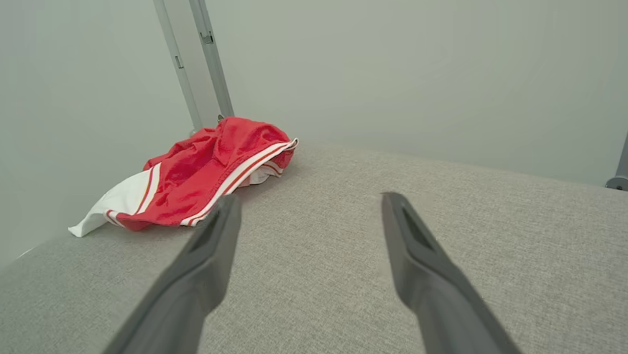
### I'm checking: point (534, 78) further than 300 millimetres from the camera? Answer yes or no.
Yes.

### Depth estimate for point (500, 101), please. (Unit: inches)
23.7

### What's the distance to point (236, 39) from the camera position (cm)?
85.8

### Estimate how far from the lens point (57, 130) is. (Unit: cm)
70.3

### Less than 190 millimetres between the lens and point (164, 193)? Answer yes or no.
No.

